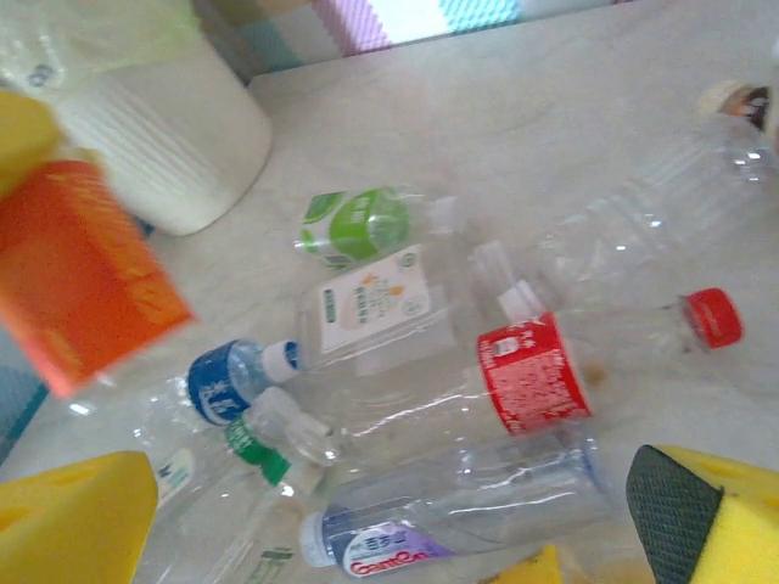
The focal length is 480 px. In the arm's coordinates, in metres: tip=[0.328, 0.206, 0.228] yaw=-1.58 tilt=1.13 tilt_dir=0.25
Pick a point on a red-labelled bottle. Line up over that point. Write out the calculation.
Red-labelled bottle: pixel (530, 371)
Spot straight below the gripper: (583, 564)
Error right in the picture ≈ 0.002 m
Error up in the picture ≈ 0.085 m
Picture right, in the arm's axes = (cos(yaw), sin(yaw)) = (cos(-1.58), sin(-1.58)) = (-0.009, -1.000)
Picture up, in the arm's axes = (-sin(yaw), cos(yaw)) = (1.000, -0.009)
Move = error right × picture right + error up × picture up = 0.002 × (-0.009, -1.000) + 0.085 × (1.000, -0.009) = (0.085, -0.003) m
New position = tip + move = (0.328, 0.206) + (0.085, -0.003) = (0.413, 0.203) m
Distance to move = √(0.085² + (-0.003)²) = 0.085 m
Lined up to begin with (within 0.02 m)? 0.085 ≥ 0.02, so no
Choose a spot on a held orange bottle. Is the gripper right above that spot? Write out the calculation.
Held orange bottle: pixel (79, 280)
Spot straight below the gripper: (583, 564)
Error right in the picture ≈ -0.116 m
Error up in the picture ≈ 0.076 m
Picture right, in the arm's axes = (cos(yaw), sin(yaw)) = (cos(-1.58), sin(-1.58)) = (-0.009, -1.000)
Picture up, in the arm's axes = (-sin(yaw), cos(yaw)) = (1.000, -0.009)
Move = error right × picture right + error up × picture up = -0.116 × (-0.009, -1.000) + 0.076 × (1.000, -0.009) = (0.077, 0.115) m
New position = tip + move = (0.328, 0.206) + (0.077, 0.115) = (0.405, 0.321) m
Distance to move = √(0.077² + 0.115²) = 0.138 m
Lined up (within 0.02 m)? 0.138 ≥ 0.02, so no
